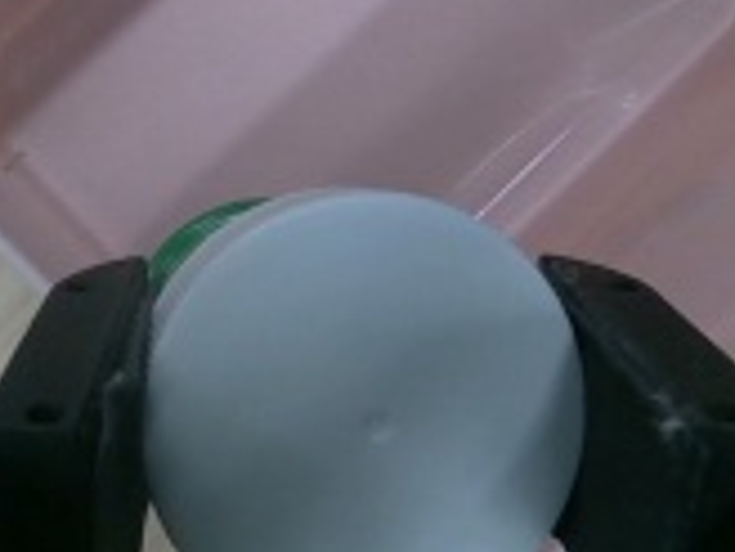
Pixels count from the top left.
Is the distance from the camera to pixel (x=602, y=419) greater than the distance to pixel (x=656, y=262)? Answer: no
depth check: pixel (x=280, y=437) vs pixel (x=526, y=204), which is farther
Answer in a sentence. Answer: It would be pixel (x=526, y=204).
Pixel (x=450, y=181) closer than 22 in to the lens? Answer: yes
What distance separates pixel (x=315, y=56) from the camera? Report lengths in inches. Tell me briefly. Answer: Estimated at 11.1 in.
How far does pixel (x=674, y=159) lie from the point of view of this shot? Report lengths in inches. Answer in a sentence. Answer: It's roughly 10.9 in from the lens.
